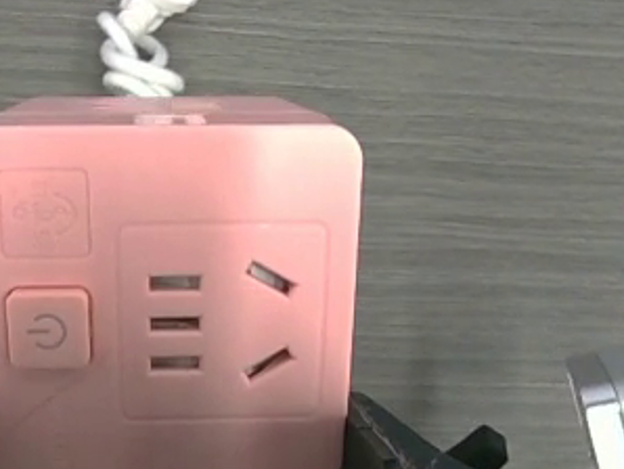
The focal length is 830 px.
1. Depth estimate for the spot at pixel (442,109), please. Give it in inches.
15.7 in.
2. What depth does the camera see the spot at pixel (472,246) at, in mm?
387 mm.
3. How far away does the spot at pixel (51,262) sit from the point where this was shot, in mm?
115 mm.
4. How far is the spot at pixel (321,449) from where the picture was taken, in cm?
13.0 cm.
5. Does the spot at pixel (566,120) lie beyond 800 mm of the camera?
No.
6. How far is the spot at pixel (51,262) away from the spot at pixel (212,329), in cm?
2.6 cm.
